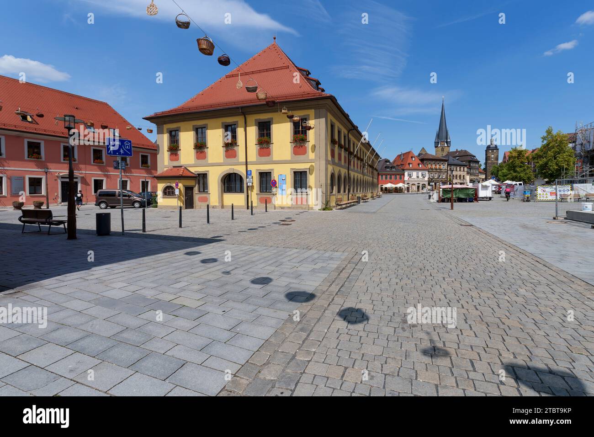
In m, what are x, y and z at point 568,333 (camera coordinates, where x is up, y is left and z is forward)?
(-1.26, -2.98, 3.49)

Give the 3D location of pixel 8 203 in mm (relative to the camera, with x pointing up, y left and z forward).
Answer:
(1312, 25456, 28094)

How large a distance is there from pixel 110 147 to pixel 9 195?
87.8 feet

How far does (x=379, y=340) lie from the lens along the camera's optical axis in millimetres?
3312

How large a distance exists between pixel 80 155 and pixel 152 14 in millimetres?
31933

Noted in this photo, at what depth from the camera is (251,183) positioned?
25031 mm

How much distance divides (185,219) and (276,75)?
51.9 ft

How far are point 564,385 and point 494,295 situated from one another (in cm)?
238

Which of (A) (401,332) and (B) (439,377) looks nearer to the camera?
(B) (439,377)

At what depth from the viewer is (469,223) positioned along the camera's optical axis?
15328mm

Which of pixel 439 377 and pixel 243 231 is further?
pixel 243 231

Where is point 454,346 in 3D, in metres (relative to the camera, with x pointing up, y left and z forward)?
(-1.28, -1.57, 3.17)

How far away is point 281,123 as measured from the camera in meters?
25.0

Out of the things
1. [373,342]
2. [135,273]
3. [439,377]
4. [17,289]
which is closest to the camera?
[439,377]

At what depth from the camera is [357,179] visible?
1596 inches

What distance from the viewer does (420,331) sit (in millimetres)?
3516

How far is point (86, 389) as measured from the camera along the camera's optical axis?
94.8 inches

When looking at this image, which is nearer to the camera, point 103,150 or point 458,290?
point 458,290

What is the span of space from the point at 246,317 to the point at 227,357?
93cm

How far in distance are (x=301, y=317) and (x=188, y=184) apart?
25.8 meters

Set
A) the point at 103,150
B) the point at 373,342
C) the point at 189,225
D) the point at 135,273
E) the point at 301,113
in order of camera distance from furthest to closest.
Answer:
1. the point at 103,150
2. the point at 301,113
3. the point at 189,225
4. the point at 135,273
5. the point at 373,342

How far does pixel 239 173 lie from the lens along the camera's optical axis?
87.4 feet

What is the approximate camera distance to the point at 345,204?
29266 millimetres
